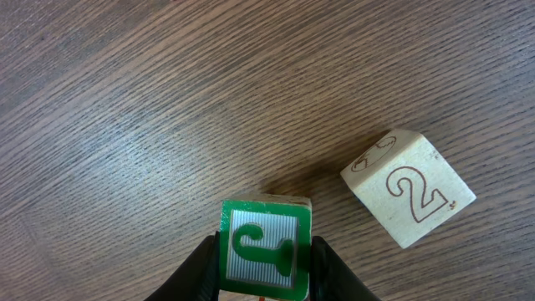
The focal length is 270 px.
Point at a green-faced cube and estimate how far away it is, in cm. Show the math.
Pixel: (266, 220)
Edges: (220, 244), (309, 248)
Apparent size = sqrt((309 - 220)^2 + (248 - 244)^2) = 89 px
Actual size: about 2.8 cm
Depth = focal length * actual size / apparent size = 270 * 2.8 / 89 = 8.5 cm
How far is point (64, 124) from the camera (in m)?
0.14
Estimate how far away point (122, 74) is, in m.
0.13
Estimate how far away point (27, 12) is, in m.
0.14
